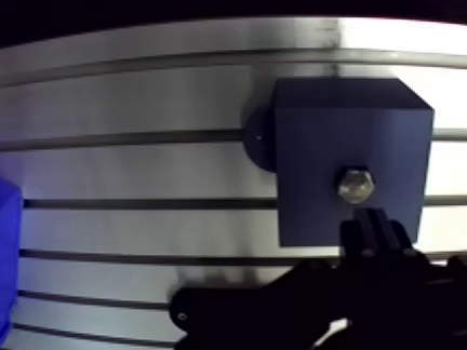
For the bolt at pixel (355,188) to come early in a sideways sweep across the picture, which side should the sweep start on, right or left?
Right.
If the camera panned left, would the bolt at pixel (355,188)'s distance from the centre of the view grow?
Yes.
